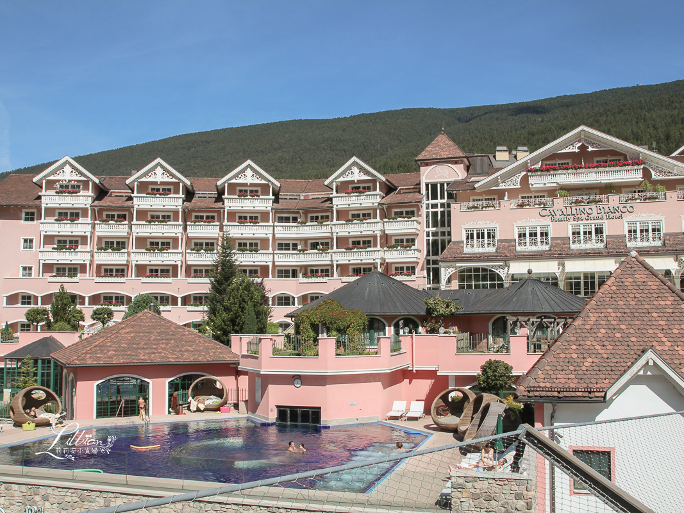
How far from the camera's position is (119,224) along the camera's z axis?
189 feet

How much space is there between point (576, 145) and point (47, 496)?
1762 inches

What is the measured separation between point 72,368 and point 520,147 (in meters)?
46.5

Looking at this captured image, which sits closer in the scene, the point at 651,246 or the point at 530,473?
the point at 530,473

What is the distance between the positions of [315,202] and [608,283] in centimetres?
4786

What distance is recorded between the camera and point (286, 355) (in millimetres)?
31094

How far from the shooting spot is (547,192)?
51.3 m

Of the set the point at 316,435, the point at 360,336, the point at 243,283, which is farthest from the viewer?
the point at 243,283

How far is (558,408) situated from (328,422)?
61.3 ft

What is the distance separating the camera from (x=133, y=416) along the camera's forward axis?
32.1m

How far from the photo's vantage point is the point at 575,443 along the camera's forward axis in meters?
11.1

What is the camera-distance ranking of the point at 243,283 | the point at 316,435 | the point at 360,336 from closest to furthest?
1. the point at 316,435
2. the point at 360,336
3. the point at 243,283

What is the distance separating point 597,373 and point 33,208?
189 feet

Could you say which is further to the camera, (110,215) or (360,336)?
(110,215)

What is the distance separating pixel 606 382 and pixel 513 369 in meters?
17.3

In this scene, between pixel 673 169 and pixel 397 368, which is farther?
pixel 673 169

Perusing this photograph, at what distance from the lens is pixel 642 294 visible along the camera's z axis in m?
13.5

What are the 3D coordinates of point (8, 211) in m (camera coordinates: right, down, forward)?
(-30.94, -4.13, 58.24)

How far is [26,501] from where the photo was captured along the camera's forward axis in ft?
62.6

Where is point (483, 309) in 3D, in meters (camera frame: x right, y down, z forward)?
(7.66, 2.87, 33.86)

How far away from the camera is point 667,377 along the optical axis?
37.6 ft

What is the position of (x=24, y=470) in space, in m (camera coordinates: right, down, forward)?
(-9.98, 6.72, 19.77)

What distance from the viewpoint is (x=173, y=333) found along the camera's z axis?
34979mm
